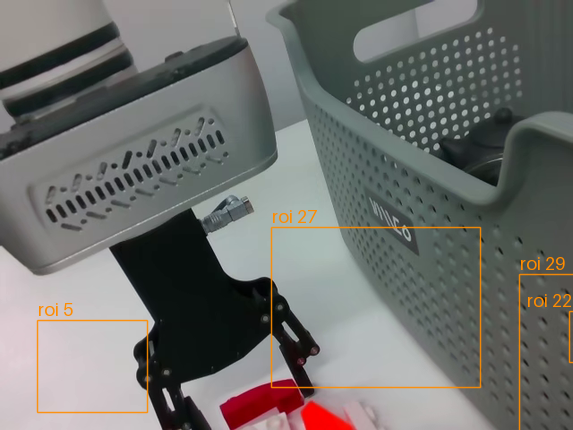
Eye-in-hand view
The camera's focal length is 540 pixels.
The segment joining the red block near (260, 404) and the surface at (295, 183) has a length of 11.6in.
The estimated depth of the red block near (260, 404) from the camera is 12.8in.
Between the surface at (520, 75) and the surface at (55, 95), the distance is 15.4in.
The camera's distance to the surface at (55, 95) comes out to 8.4in.
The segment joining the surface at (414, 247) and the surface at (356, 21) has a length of 8.4in.
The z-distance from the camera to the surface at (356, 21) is 16.2in.
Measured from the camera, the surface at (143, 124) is 7.5in away.
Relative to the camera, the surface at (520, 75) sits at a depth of 18.4in.
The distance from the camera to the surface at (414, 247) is 10.7in.
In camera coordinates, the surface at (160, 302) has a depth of 10.1in.
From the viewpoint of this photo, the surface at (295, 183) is 22.8in away.
